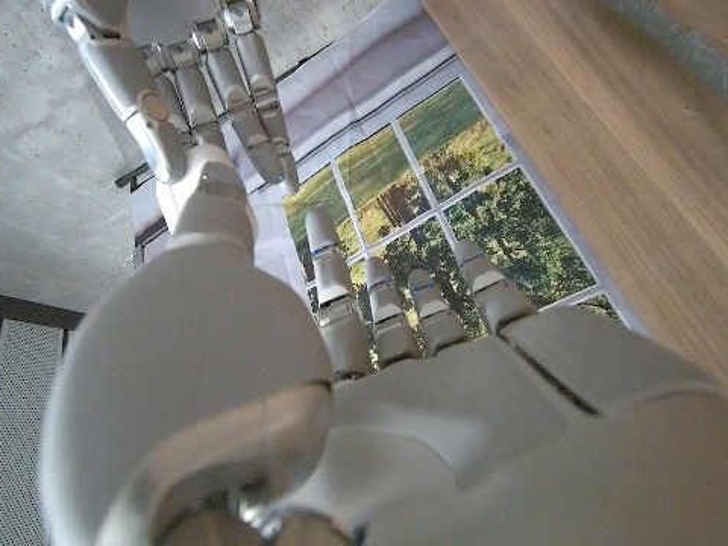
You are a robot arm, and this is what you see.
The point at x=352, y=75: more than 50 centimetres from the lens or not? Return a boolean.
true

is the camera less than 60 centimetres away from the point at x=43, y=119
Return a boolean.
false

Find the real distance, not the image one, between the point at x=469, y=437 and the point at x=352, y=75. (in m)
0.749 metres

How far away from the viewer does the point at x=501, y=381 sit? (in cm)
6.4 centimetres

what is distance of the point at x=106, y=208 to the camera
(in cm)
97.6 centimetres

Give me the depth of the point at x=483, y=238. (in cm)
49.2 centimetres

